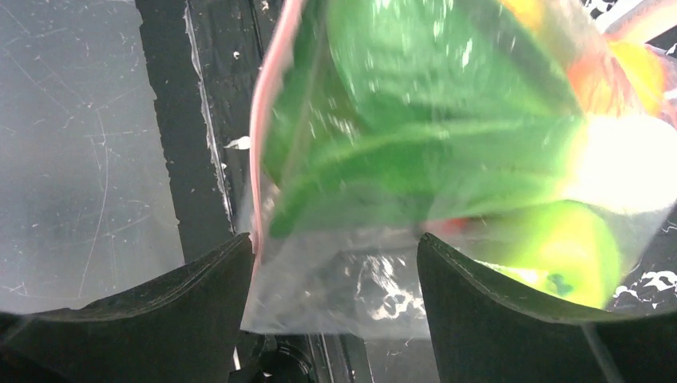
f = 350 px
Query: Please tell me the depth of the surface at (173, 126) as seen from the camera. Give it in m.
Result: 0.349 m
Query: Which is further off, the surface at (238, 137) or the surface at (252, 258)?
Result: the surface at (238, 137)
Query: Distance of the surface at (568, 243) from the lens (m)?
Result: 0.167 m
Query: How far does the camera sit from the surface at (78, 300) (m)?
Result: 0.357 m
